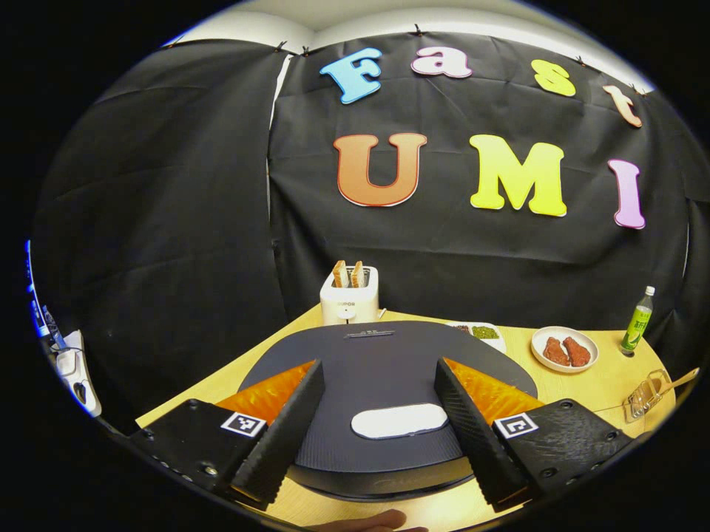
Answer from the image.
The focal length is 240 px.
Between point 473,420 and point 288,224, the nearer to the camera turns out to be point 473,420.
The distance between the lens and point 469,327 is 0.573 m.
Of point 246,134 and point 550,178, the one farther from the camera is point 246,134.
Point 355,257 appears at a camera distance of 0.838 m.
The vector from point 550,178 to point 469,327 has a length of 0.636 m.
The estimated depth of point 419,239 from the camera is 0.755 m.
